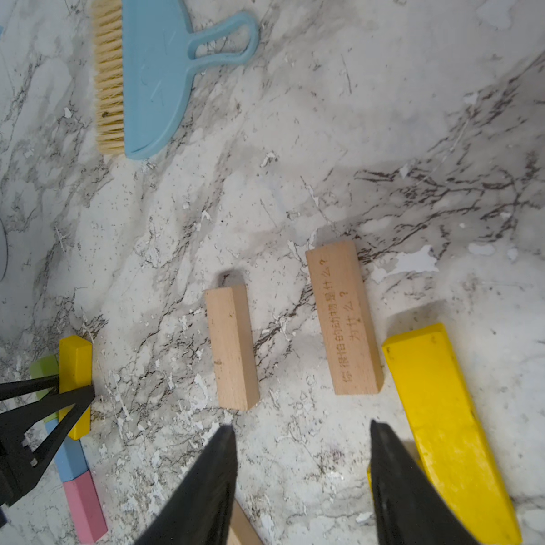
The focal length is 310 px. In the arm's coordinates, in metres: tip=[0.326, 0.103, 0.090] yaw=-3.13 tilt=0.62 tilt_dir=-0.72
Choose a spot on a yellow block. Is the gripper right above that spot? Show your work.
Yellow block: pixel (461, 468)
Where the gripper would land: (361, 367)
Offset right in the image: about 0.048 m
Offset up in the image: about -0.036 m
Image right, in the arm's axes = (cos(yaw), sin(yaw)) = (cos(-3.13), sin(-3.13)) = (-1.000, -0.012)
Image up, in the arm's axes = (-sin(yaw), cos(yaw)) = (0.012, -1.000)
Move = offset right * image right + offset up * image up = 0.048 * (-1.000, -0.012) + (-0.036) * (0.012, -1.000) = (-0.048, 0.035) m
Target = tip + move = (0.326, 0.103) + (-0.048, 0.035) = (0.278, 0.138) m
Length of the move = sqrt((-0.048)^2 + 0.035^2) = 0.059 m
Lined up (within 0.02 m)? 0.059 >= 0.02, so no
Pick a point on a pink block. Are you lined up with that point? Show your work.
Pink block: pixel (85, 507)
Where the gripper would land: (361, 367)
Offset right in the image: about -0.276 m
Offset up in the image: about -0.185 m
Image right, in the arm's axes = (cos(yaw), sin(yaw)) = (cos(-3.13), sin(-3.13)) = (-1.000, -0.012)
Image up, in the arm's axes = (-sin(yaw), cos(yaw)) = (0.012, -1.000)
Move = offset right * image right + offset up * image up = -0.276 * (-1.000, -0.012) + (-0.185) * (0.012, -1.000) = (0.274, 0.188) m
Target = tip + move = (0.326, 0.103) + (0.274, 0.188) = (0.600, 0.291) m
Length of the move = sqrt(0.274^2 + 0.188^2) = 0.332 m
Lined up (within 0.02 m)? 0.332 >= 0.02, so no
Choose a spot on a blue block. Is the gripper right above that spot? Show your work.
Blue block: pixel (70, 460)
Where the gripper would land: (361, 367)
Offset right in the image: about -0.297 m
Offset up in the image: about -0.145 m
Image right, in the arm's axes = (cos(yaw), sin(yaw)) = (cos(-3.13), sin(-3.13)) = (-1.000, -0.012)
Image up, in the arm's axes = (-sin(yaw), cos(yaw)) = (0.012, -1.000)
Move = offset right * image right + offset up * image up = -0.297 * (-1.000, -0.012) + (-0.145) * (0.012, -1.000) = (0.295, 0.149) m
Target = tip + move = (0.326, 0.103) + (0.295, 0.149) = (0.621, 0.252) m
Length of the move = sqrt(0.295^2 + 0.149^2) = 0.330 m
Lined up (within 0.02 m)? 0.330 >= 0.02, so no
